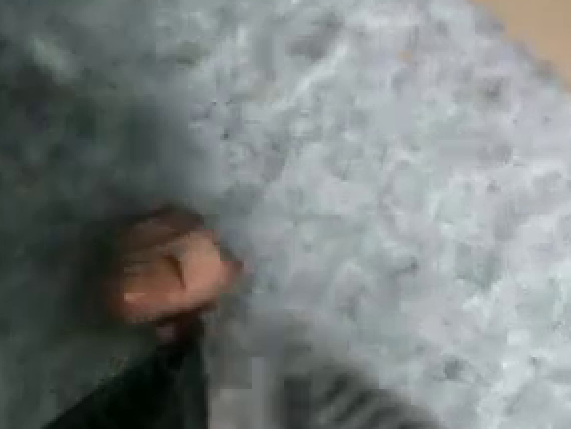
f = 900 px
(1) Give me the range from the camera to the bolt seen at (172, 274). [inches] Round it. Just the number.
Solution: 5
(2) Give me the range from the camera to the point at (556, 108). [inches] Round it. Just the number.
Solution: 6
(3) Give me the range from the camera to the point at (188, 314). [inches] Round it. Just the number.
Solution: 5
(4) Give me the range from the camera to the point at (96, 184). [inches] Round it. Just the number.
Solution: 5
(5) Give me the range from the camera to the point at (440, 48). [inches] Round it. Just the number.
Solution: 5
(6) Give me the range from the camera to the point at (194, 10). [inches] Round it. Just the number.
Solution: 5
